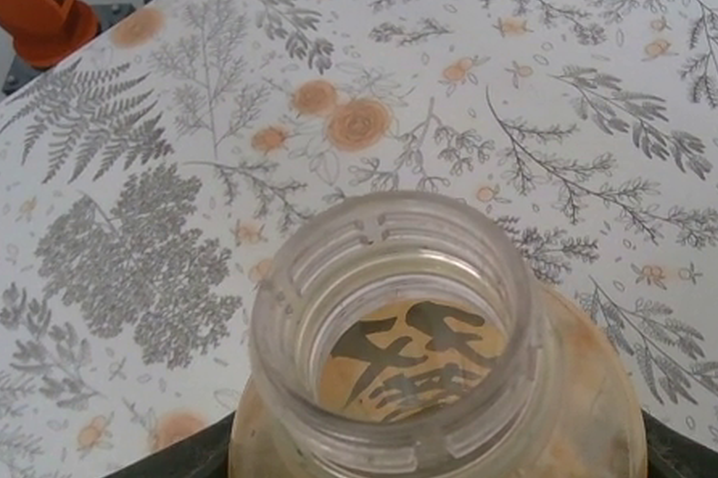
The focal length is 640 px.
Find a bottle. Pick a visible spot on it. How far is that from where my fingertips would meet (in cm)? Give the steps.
Where the fingertips would meet: at (444, 392), depth ~ 14.9 cm
Bottle: at (440, 435), depth ~ 8.0 cm
Ahead = object depth - fingertip depth = 8.0 - 14.9 = -6.9 cm
Right of the fingertips ~ 0.0 cm
Down from the fingertips ~ -0.4 cm
Total distance = sqrt(ahead**2 + right**2 + down**2) = sqrt((-6.9)**2 + 0.0**2 + (-0.4)**2) = 6.9 cm
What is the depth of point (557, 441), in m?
0.098
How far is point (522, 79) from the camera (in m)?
0.368
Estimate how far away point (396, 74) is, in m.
0.388
